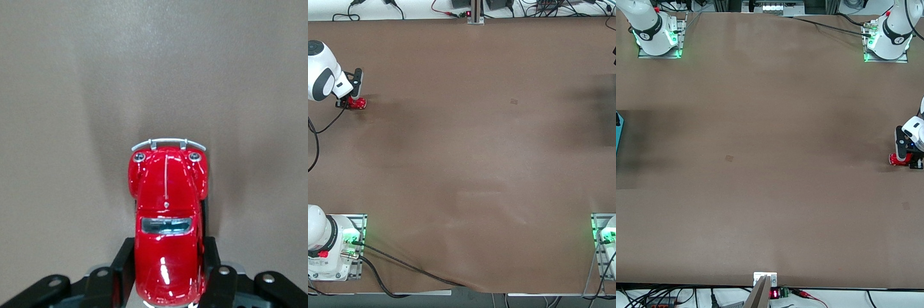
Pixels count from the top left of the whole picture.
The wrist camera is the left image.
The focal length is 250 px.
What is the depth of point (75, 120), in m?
0.152
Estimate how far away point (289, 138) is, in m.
0.151
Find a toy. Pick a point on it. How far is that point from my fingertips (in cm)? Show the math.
Where the fingertips would meet: at (170, 250), depth: about 16.4 cm
Toy: at (166, 224), depth: about 13.0 cm
Forward = object depth - fingertip depth = 13.0 - 16.4 = -3.4 cm
Right of the fingertips: about 0.0 cm
Down from the fingertips: about -2.7 cm
Total distance = sqrt(forward^2 + right^2 + down^2) = sqrt((-3.4)^2 + 0.0^2 + (-2.7)^2) = 4.3 cm
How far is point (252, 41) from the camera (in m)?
0.141
